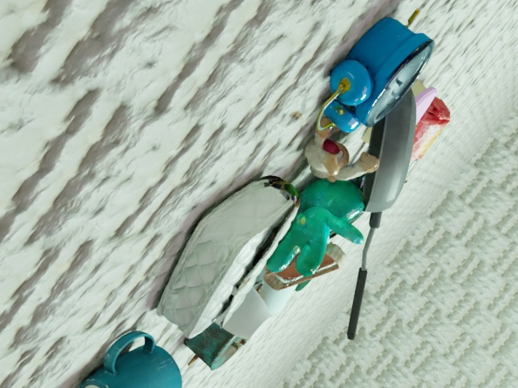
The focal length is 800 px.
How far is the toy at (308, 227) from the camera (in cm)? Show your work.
Edge pixels: (349, 181), (302, 276)
Physical span ≈ 13.3 cm
Span in the image = √((349 - 302)² + (276 - 181)²) = 106 px
Distance from the camera = focal length · physical span / span in the image = 800 · 13.3 / 106 = 100.4 cm
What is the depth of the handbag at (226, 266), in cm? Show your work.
Edge pixels: (279, 177), (182, 334)
Physical span ≈ 21.3 cm
Span in the image = √((279 - 182)² + (334 - 177)²) = 185 px
Distance from the camera = focal length · physical span / span in the image = 800 · 21.3 / 185 = 92.1 cm
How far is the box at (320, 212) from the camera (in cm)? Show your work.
Edge pixels: (280, 241), (363, 241)
Physical span ≈ 11.6 cm
Span in the image = 363 - 280 = 83 px
Distance from the camera = focal length · physical span / span in the image = 800 · 11.6 / 83 = 111.8 cm
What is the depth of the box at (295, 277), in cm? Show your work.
Edge pixels: (268, 285), (344, 252)
Physical span ≈ 11.5 cm
Span in the image = √((344 - 268)² + (285 - 252)²) = 83 px
Distance from the camera = focal length · physical span / span in the image = 800 · 11.5 / 83 = 110.8 cm
